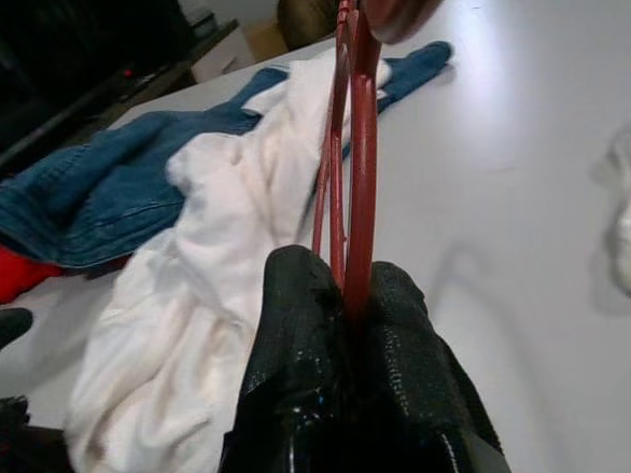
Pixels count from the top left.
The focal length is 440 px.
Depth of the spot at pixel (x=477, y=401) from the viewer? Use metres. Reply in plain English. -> The distance from the camera to the spot at pixel (x=477, y=401) is 0.063 m.
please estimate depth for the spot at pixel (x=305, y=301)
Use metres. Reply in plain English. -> The distance from the camera to the spot at pixel (x=305, y=301) is 0.070 m.
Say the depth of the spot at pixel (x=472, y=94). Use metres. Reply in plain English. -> In camera coordinates, the spot at pixel (x=472, y=94) has a depth of 0.394 m.
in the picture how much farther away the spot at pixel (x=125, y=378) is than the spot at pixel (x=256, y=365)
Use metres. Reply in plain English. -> Depth-wise, the spot at pixel (x=125, y=378) exceeds the spot at pixel (x=256, y=365) by 0.204 m.
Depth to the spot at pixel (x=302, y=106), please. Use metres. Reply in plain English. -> From the lens, the spot at pixel (x=302, y=106) is about 0.411 m away.
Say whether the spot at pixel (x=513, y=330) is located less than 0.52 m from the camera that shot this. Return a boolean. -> true
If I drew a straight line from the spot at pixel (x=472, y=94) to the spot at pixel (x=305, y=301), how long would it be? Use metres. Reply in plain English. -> The vector from the spot at pixel (x=472, y=94) to the spot at pixel (x=305, y=301) has a length of 0.381 m.
